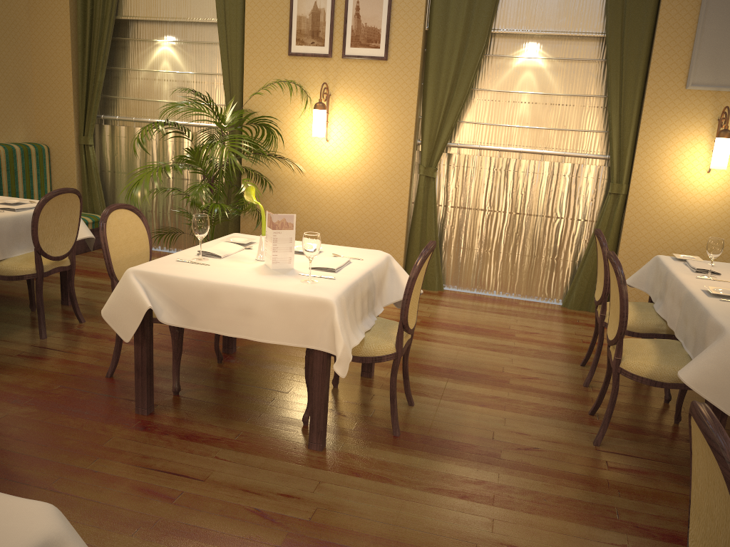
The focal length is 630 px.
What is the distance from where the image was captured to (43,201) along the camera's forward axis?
12.6 feet

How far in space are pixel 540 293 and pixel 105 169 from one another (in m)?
4.61

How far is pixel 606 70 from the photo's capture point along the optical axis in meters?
5.28

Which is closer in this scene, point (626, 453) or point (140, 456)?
point (140, 456)

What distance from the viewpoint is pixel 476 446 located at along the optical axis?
10.1ft

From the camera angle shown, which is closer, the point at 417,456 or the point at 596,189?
the point at 417,456

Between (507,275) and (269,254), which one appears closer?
(269,254)

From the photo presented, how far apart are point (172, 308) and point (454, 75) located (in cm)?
351

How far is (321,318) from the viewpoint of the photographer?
274cm

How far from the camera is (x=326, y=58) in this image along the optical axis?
5.64m

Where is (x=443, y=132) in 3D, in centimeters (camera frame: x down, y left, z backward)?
(-124, -68, -555)

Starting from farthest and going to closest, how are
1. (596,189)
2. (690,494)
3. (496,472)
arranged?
(596,189)
(496,472)
(690,494)

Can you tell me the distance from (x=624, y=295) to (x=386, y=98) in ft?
10.7

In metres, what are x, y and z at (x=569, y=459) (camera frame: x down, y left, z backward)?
(0.89, -0.98, -3.01)

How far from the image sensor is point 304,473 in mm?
2739

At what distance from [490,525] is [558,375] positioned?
1768mm

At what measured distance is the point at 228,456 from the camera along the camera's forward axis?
2.82 m

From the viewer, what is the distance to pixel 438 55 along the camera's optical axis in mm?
5402

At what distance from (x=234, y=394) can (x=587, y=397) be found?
205cm

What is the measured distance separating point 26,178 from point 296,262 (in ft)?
14.3

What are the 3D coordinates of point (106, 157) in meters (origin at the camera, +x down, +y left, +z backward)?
(-1.23, 2.72, -6.65)

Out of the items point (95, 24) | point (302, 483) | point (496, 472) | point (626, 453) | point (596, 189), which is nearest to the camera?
point (302, 483)

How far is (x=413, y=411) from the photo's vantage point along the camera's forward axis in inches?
134
